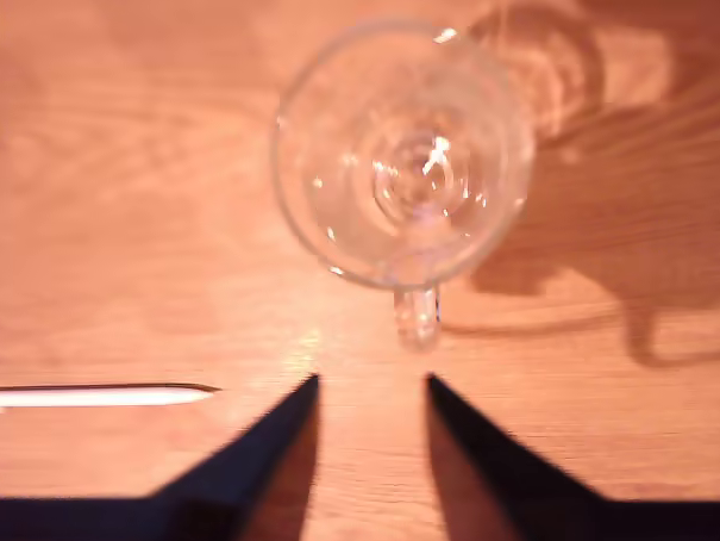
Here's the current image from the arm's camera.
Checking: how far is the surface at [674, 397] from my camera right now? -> 22.8 cm
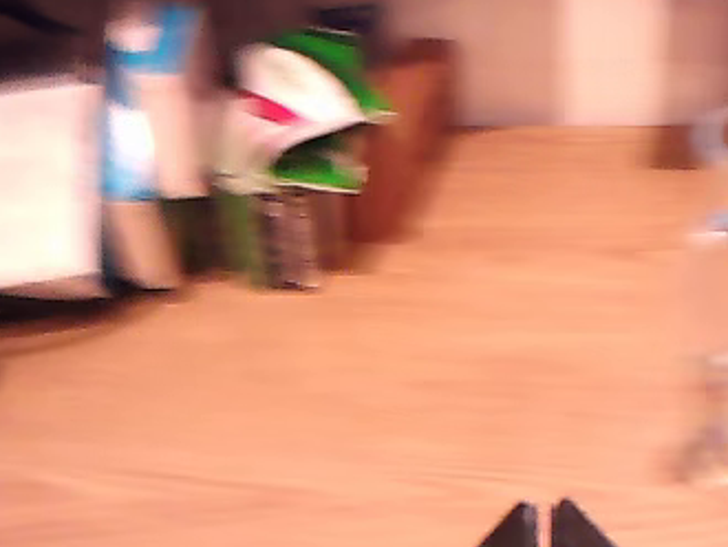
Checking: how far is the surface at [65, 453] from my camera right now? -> 36.3 cm
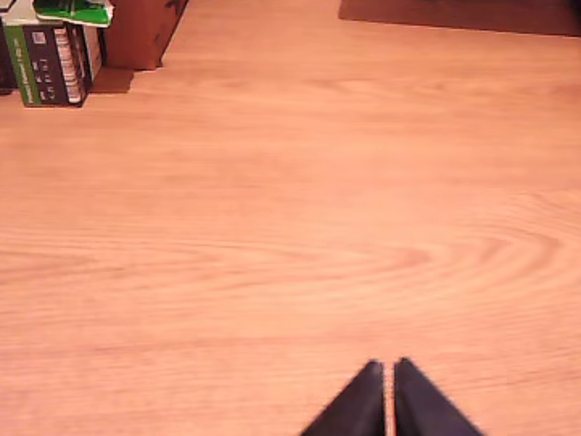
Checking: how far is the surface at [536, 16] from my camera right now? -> 54.1 cm
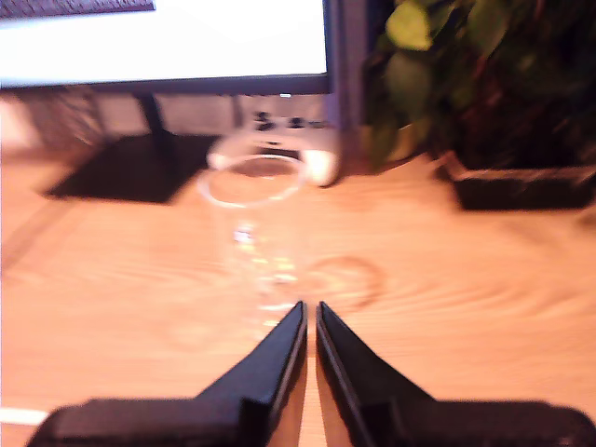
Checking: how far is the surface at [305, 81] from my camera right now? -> 39.3 cm
